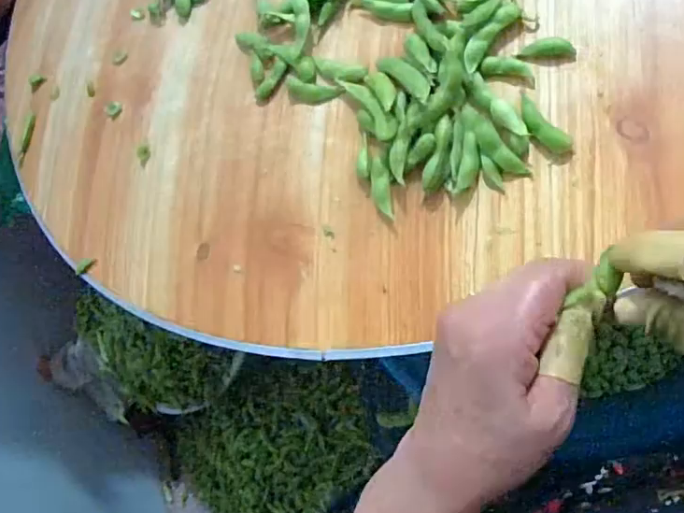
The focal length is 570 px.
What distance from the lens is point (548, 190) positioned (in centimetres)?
30.5

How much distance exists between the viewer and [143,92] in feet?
1.535

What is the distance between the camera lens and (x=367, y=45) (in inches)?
14.66

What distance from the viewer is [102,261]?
465mm

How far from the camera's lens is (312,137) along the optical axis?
0.377 metres

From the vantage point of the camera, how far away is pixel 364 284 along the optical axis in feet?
1.141

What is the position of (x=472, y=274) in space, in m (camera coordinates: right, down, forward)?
(0.074, 0.010, 0.318)

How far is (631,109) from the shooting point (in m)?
0.287

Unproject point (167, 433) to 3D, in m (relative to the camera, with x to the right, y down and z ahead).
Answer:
(-0.413, 0.372, 1.195)

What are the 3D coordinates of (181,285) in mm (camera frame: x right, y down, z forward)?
(-123, 21, 419)

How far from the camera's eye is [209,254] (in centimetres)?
40.6

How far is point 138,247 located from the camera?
0.446 metres
